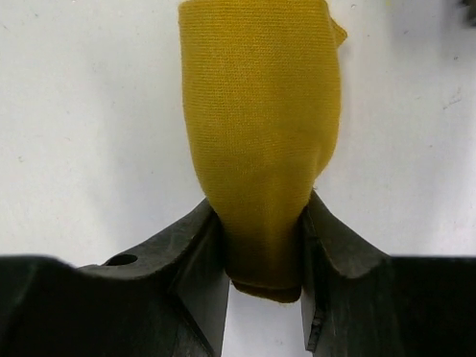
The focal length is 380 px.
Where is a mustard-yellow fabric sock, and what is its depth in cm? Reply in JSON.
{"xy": [261, 43], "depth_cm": 9.3}
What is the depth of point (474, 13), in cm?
9.0
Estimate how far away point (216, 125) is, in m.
0.100
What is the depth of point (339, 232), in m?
0.093
